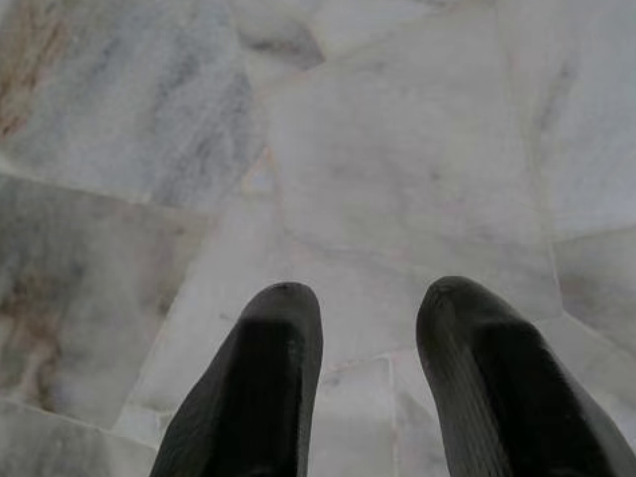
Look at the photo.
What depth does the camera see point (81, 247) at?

81.7 cm

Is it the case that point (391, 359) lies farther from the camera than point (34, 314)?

no

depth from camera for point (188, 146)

77.6 cm

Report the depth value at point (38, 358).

82.7 cm

